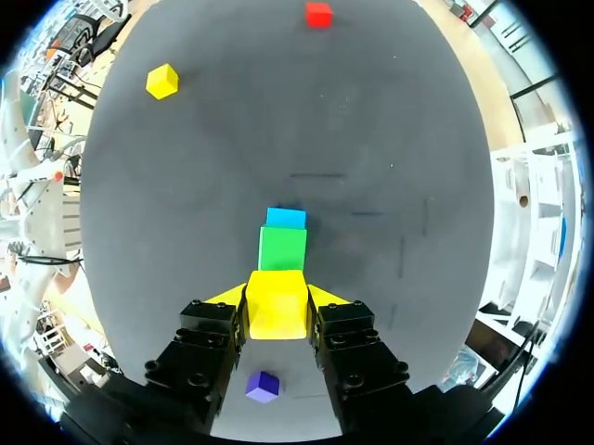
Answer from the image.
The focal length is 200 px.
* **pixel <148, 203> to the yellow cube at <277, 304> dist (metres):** 0.187
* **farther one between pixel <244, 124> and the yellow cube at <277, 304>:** pixel <244, 124>
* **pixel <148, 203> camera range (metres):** 0.184
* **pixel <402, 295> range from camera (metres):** 0.181
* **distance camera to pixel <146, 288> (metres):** 0.189
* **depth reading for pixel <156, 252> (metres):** 0.186
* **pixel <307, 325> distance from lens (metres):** 0.089
